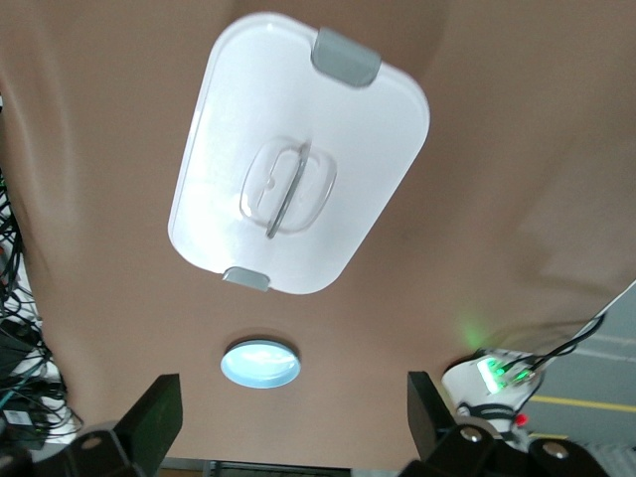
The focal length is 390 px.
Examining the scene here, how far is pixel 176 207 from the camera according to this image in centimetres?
46.1

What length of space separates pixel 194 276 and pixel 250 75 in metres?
0.47

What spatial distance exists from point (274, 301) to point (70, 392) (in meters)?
0.65

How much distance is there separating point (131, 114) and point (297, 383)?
73.3 centimetres

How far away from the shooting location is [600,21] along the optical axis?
1.600 feet

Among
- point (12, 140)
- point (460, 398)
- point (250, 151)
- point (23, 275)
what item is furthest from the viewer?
point (460, 398)

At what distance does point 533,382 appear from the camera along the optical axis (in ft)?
2.95

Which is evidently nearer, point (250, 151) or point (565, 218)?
point (250, 151)

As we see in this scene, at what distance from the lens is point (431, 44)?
0.50 m

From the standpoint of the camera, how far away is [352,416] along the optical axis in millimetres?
1102

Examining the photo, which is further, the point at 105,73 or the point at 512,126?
the point at 512,126

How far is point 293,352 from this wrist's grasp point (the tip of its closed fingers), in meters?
0.75

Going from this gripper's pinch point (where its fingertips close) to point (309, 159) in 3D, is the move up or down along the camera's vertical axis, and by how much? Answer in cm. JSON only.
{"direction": "up", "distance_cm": 14.9}

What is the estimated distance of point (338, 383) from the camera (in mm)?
990

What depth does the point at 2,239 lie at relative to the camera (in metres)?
0.67

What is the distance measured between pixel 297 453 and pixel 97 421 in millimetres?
615

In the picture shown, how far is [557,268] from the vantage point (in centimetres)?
76.0

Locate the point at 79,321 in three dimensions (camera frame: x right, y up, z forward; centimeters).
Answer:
(-51.4, -17.4, 81.5)

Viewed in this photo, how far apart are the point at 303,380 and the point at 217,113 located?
0.76m

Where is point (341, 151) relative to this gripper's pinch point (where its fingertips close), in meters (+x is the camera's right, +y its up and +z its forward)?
(0.034, 0.156, 0.257)

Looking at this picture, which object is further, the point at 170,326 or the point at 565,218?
the point at 170,326

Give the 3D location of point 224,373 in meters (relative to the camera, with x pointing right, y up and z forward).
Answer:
(-0.228, -0.316, 0.909)

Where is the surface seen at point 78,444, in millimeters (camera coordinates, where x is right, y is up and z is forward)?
(-64, -54, 101)

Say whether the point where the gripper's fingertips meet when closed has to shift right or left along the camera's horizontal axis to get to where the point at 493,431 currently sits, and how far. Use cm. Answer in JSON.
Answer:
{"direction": "right", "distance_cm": 6.0}

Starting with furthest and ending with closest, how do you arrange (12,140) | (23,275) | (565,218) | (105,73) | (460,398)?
1. (460,398)
2. (23,275)
3. (565,218)
4. (12,140)
5. (105,73)

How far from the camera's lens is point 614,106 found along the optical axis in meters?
0.56

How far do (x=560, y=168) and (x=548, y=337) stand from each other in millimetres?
469
